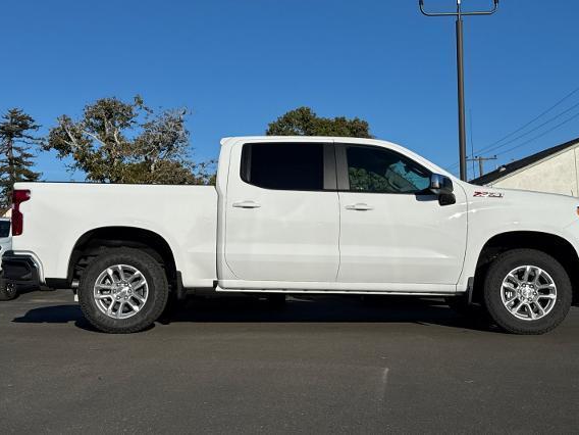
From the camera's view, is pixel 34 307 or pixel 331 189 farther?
pixel 34 307

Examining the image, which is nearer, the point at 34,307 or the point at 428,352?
the point at 428,352

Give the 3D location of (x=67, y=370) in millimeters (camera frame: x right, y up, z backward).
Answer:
(-1857, -1276, -4990)

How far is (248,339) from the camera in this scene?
6.25 metres

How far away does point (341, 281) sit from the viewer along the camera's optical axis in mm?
6297

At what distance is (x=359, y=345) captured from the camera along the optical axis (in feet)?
19.3

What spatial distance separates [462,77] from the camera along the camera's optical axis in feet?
45.4

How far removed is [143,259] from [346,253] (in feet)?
7.17

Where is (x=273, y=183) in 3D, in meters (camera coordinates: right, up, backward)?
(-0.17, 0.37, -6.44)

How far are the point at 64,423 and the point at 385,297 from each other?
3976 millimetres

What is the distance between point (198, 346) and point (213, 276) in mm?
823

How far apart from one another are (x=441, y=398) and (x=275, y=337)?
8.19 feet

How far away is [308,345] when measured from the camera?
5.90 meters

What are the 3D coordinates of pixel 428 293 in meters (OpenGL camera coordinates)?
(1.49, -0.82, -6.37)

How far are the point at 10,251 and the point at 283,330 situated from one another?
122 inches

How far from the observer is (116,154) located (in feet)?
105

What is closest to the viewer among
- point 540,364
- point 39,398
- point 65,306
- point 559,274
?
point 39,398

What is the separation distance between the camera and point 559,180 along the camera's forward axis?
30.3 metres

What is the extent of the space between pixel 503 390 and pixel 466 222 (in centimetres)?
232

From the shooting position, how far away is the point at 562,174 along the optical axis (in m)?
30.2

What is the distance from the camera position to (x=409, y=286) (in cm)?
633

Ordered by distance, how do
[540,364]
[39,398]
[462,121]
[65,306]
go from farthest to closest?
[462,121], [65,306], [540,364], [39,398]

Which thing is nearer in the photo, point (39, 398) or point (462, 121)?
point (39, 398)
